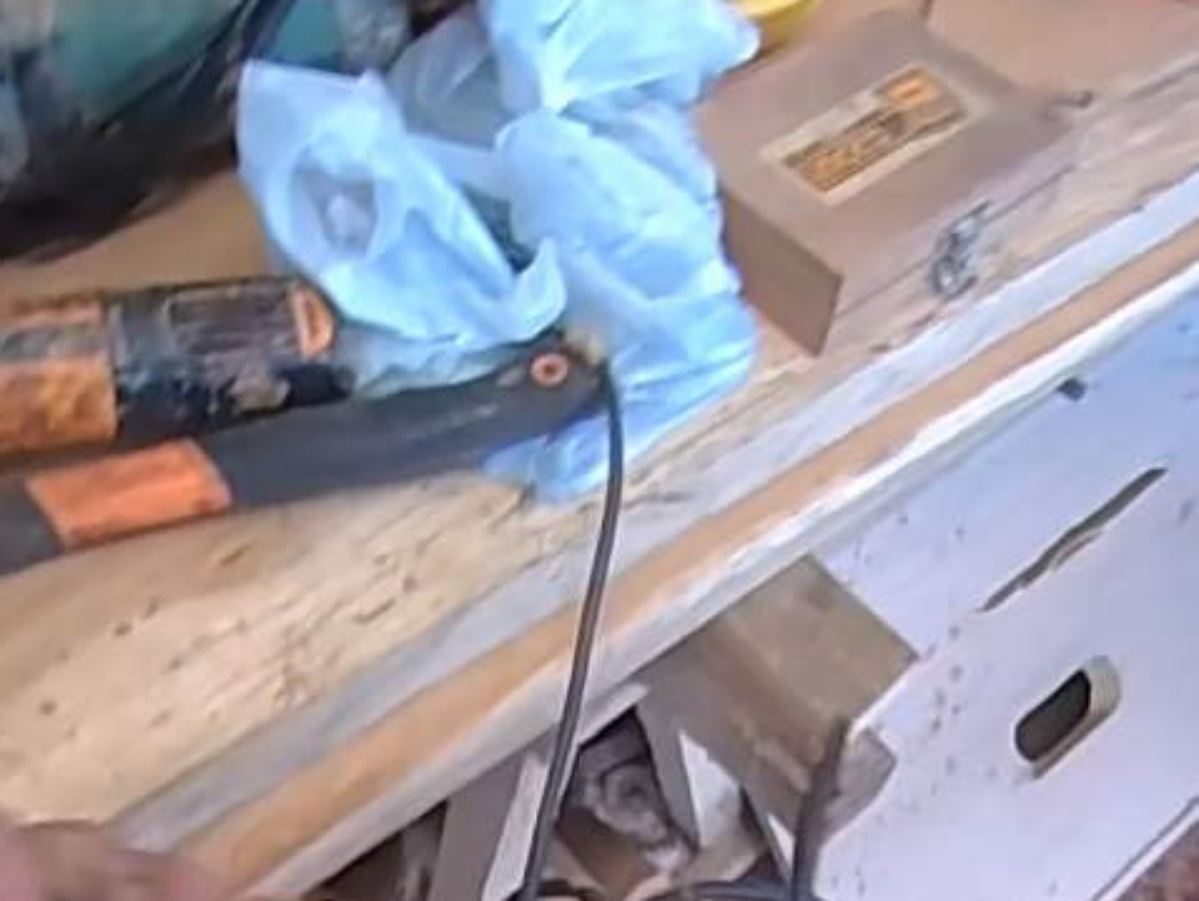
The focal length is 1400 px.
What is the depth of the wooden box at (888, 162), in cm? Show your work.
Opposite edges: (733, 263), (1070, 115)
Physical span ≈ 17.2 cm
Apparent span = sqrt((1070 - 733)^2 + (263 - 115)^2) = 368 px
Depth = focal length * physical span / apparent span = 1400 * 17.2 / 368 = 65.4 cm
